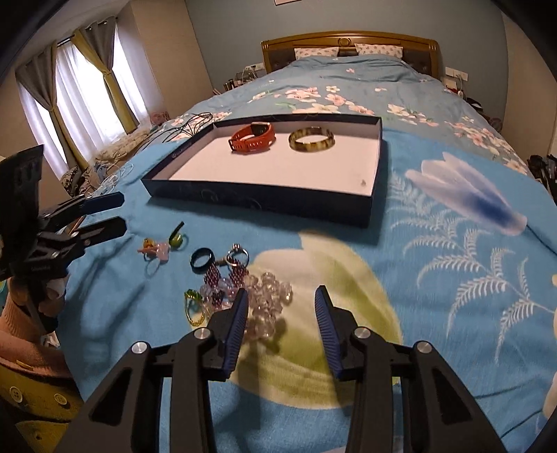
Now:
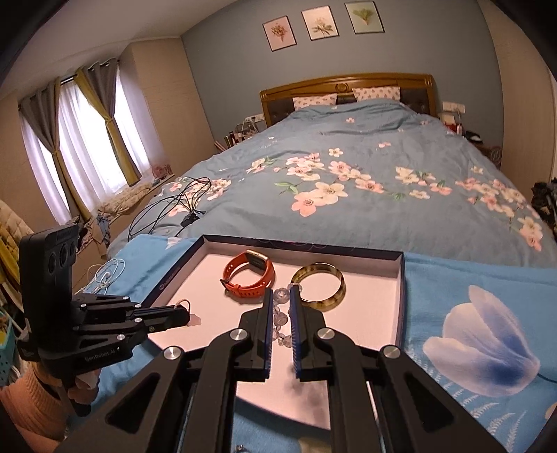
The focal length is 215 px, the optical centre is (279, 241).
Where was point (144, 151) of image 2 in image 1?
[143, 100]
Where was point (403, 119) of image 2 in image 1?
[402, 74]
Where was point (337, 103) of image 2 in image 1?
[338, 55]
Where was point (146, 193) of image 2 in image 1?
[144, 138]
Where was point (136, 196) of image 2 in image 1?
[135, 142]
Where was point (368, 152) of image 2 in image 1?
[364, 92]
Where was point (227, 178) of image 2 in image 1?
[228, 111]
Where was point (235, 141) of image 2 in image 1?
[234, 87]
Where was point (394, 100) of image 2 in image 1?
[396, 57]
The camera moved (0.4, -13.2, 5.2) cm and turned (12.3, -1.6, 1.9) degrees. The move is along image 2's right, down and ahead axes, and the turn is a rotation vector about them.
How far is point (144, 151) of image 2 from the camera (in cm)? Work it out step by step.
Match in image 1: (143, 100)
Lens distortion: too large to triangulate
Depth by eye ≈ 219.3 cm
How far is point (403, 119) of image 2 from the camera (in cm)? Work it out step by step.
Match in image 1: (402, 74)
Lens distortion: too large to triangulate
Depth by eye ≈ 118.7 cm
